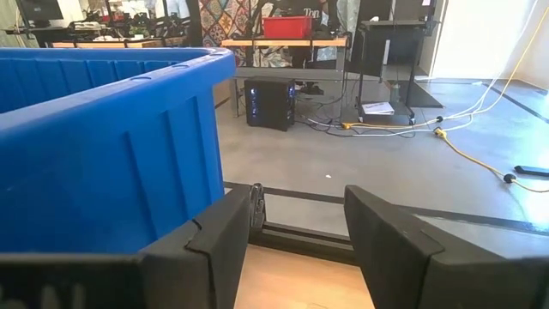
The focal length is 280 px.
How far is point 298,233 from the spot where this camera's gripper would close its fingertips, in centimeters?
23.1

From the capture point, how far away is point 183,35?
350.3 centimetres

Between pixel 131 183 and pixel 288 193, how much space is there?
1.753 meters

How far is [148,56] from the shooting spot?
252 mm

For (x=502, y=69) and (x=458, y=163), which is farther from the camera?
(x=502, y=69)

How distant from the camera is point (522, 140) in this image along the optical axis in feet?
8.068

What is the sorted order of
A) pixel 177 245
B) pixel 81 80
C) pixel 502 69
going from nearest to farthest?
pixel 177 245 < pixel 81 80 < pixel 502 69

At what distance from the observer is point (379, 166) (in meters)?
2.147

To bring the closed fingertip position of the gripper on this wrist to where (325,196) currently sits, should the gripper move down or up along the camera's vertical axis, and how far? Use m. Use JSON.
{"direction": "down", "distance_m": 0.267}

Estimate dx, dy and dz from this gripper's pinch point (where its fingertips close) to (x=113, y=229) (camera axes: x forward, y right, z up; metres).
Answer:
(0.017, -0.083, -0.017)

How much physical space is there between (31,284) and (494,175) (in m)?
2.527

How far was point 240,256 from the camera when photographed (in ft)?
0.282

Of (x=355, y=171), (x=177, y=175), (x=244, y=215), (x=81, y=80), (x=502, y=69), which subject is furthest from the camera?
(x=502, y=69)

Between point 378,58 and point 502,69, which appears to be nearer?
point 378,58

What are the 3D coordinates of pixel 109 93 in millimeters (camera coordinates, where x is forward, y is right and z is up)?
(108, -64, 23)

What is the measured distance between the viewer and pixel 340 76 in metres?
2.718

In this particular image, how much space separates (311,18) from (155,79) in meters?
2.911

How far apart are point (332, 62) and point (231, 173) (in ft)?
5.157

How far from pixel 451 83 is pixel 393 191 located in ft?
10.900

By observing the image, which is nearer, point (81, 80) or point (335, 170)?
point (81, 80)

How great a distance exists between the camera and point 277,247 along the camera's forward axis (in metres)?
0.322

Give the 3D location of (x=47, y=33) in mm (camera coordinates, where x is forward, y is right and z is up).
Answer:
(3180, -2604, 1378)

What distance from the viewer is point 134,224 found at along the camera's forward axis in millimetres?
138

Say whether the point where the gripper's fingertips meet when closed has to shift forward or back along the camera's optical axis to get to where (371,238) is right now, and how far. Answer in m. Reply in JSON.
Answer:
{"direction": "back", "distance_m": 0.026}

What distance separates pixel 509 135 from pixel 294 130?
1.994m

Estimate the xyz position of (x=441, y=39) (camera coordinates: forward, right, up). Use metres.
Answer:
(4.136, 2.522, 1.690)

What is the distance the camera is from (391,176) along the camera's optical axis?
200.6cm
